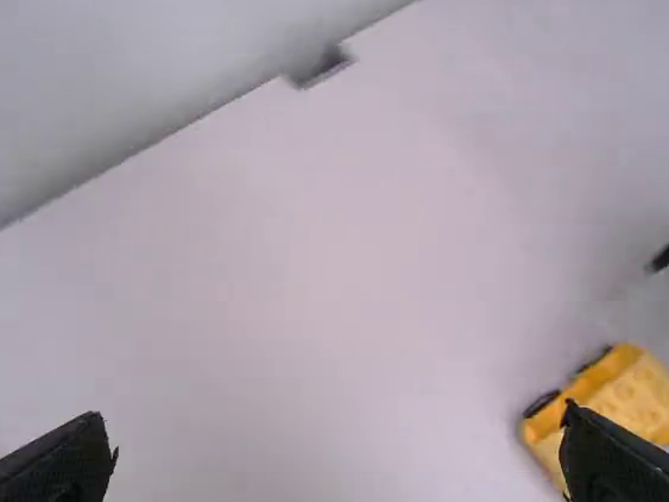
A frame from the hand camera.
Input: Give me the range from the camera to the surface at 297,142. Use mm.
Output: ~405 mm.
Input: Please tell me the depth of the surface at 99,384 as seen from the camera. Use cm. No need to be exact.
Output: ~31 cm.
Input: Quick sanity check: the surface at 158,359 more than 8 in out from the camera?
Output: Yes.
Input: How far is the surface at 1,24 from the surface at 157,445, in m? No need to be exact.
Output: ~0.29 m.
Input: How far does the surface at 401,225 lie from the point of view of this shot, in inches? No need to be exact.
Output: ~14 in.
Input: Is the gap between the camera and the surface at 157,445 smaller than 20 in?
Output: Yes.
